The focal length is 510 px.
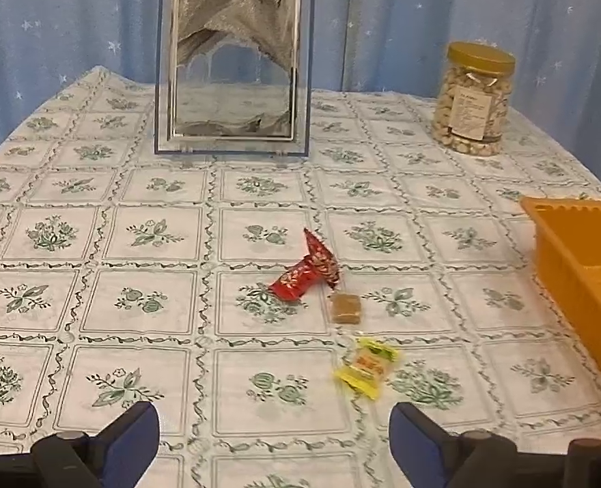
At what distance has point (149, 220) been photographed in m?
0.456

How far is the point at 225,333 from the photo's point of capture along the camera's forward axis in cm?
35.6

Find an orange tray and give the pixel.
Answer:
(578, 245)

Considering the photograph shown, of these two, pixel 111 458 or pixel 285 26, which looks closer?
pixel 111 458

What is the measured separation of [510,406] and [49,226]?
418mm

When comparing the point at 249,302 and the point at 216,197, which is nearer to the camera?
the point at 249,302

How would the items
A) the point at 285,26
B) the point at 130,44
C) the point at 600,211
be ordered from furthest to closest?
the point at 130,44
the point at 285,26
the point at 600,211

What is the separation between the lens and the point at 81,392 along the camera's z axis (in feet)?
0.973

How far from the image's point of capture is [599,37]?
88.2 centimetres

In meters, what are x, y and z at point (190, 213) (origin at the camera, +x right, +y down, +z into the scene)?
(-0.102, -0.029, 0.469)

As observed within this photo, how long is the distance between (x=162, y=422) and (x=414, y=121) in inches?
23.37

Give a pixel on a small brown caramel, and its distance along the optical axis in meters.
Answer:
(347, 308), 0.376 meters

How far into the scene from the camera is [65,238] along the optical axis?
0.428 m

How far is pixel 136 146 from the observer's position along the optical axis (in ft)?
1.906

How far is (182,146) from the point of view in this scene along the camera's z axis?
0.549 meters

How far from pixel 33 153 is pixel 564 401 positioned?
2.001 ft

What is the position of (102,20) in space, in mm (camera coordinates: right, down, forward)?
(-322, -378, 748)

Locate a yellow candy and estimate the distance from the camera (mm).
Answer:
[365, 368], 326 mm

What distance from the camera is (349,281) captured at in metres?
0.417

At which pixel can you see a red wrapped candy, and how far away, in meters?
(307, 274), 0.390 meters

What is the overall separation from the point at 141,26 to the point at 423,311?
2.182 ft
